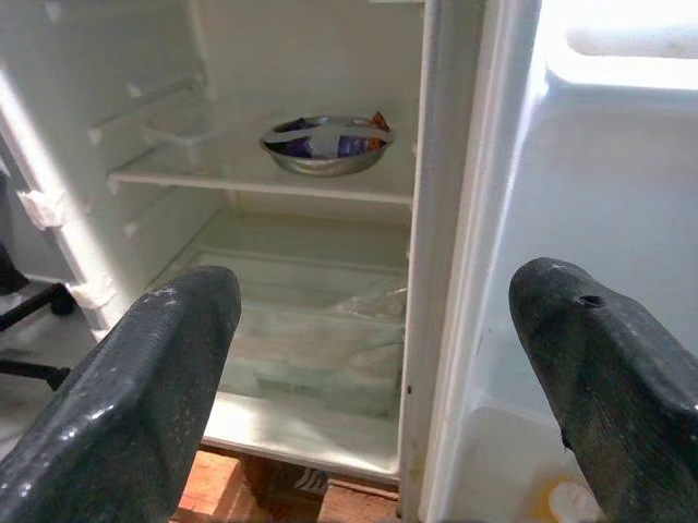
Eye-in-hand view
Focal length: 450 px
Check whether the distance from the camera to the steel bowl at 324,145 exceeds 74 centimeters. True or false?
false
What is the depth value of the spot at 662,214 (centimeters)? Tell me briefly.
Around 20.7 centimeters.
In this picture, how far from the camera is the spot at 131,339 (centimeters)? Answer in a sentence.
Its depth is about 6.4 centimeters.
